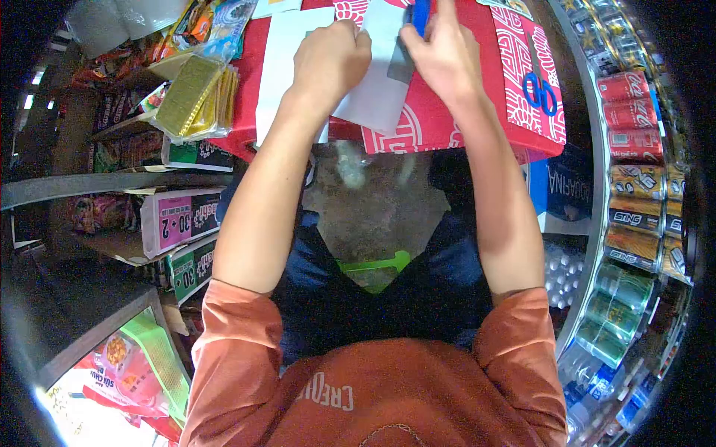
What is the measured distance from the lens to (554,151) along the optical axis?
10.31 inches

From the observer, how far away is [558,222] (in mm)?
413

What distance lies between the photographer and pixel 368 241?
0.758m

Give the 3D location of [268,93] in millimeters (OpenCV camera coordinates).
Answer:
(-108, -175, 256)

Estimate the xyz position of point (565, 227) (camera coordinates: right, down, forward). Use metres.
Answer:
(0.581, 0.007, 0.413)

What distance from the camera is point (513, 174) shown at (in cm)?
18.9

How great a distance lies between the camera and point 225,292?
0.648 feet

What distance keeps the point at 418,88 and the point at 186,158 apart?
421 millimetres

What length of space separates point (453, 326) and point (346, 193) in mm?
537

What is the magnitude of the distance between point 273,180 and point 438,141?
20.0cm

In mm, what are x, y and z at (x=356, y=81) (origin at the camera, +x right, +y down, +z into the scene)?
(6, -142, 196)

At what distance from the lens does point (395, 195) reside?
744mm

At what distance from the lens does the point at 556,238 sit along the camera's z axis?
16.58 inches

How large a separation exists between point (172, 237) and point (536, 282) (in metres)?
0.578

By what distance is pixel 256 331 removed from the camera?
18.4 centimetres

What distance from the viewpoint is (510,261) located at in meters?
0.210
